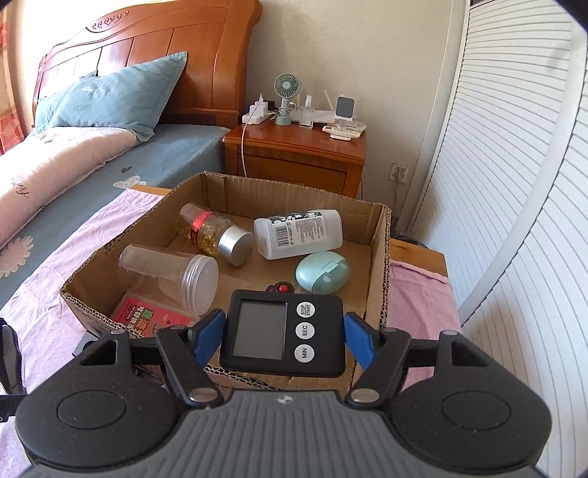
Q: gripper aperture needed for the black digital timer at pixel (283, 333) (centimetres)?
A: Around 5.7 centimetres.
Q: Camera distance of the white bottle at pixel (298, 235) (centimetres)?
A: Around 27.0 centimetres.
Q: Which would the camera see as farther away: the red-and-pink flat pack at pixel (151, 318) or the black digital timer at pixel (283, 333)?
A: The red-and-pink flat pack.
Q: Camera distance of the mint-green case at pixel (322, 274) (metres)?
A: Around 0.263 metres.
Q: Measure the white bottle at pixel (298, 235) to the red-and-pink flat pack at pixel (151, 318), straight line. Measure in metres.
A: Around 0.162 metres.
